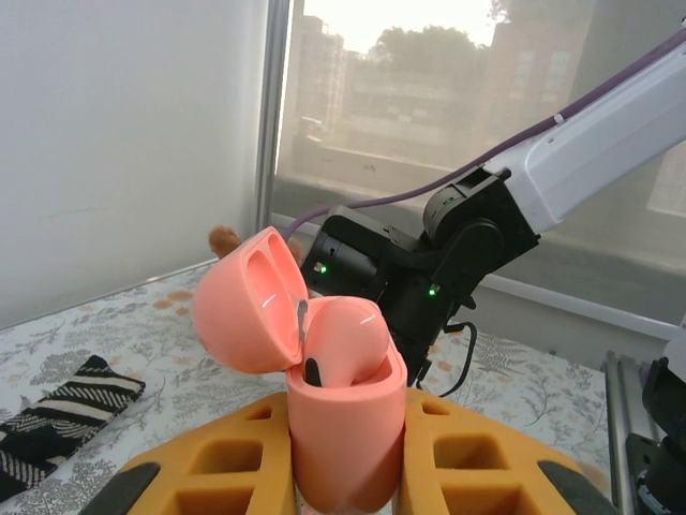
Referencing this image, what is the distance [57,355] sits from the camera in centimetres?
50.9

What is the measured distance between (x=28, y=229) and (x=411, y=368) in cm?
57.9

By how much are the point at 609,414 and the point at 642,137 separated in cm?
42.1

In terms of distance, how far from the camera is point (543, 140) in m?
0.291

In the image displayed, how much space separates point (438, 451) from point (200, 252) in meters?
0.885

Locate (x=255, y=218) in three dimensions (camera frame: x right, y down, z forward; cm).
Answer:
(-19.2, -9.1, 97.8)

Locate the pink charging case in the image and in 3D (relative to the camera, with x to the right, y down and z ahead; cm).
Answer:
(341, 424), at (0.0, 2.6, 6.5)

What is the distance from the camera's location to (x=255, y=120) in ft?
3.031

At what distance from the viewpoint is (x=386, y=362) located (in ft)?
0.241

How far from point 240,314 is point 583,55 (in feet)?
2.626

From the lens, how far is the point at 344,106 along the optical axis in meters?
0.885

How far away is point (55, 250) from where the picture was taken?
2.079 ft

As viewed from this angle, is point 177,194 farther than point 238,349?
Yes

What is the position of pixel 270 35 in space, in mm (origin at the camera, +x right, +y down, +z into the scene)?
(-138, -453, 856)

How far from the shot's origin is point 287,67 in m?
0.915

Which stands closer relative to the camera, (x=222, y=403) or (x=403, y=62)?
(x=222, y=403)

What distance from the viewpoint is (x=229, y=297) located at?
0.065 metres

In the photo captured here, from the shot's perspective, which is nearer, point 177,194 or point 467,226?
point 467,226
